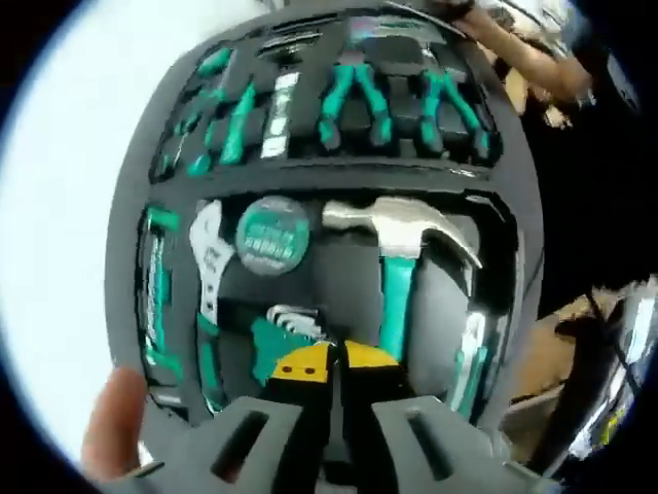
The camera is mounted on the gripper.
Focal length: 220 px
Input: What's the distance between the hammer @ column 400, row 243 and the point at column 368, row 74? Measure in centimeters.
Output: 15.7 centimeters.
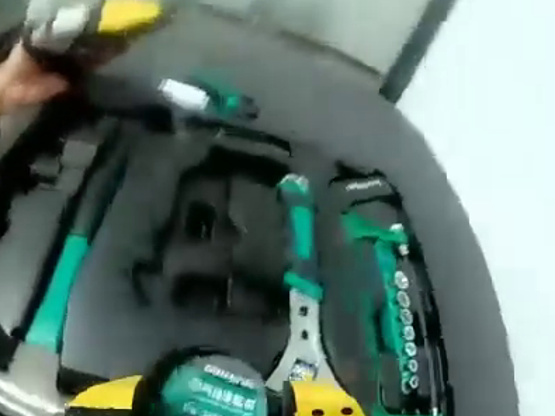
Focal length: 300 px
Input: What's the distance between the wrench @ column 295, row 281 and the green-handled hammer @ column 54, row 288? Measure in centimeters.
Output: 14.4 centimeters.
